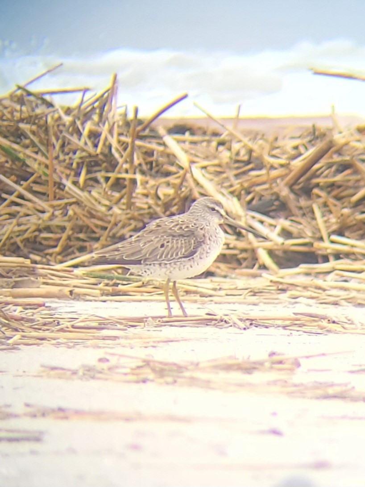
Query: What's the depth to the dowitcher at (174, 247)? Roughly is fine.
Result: ~123 cm
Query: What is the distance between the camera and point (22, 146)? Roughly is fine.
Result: ~149 cm
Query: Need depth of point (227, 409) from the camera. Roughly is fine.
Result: ~90 cm
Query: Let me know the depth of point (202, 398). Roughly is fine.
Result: ~91 cm
